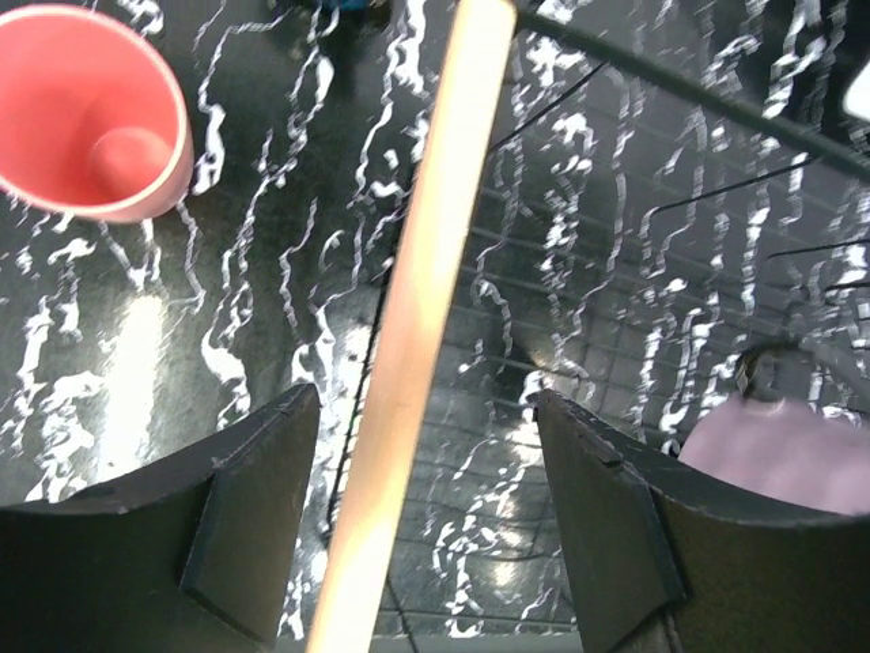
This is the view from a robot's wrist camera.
### fingertips to the mauve cup located at (789, 456), forward component along the approach axis only?
24 mm

### The pink cup located at (95, 116) on the left side of the tool? Reply YES or NO.
YES

### How far in front of the tool tip does the pink cup located at (95, 116) sit along the tool axis, ignoring sideways offset?
181 mm

### Right or left: which way to slide the gripper toward the mauve cup located at (789, 456)?
right

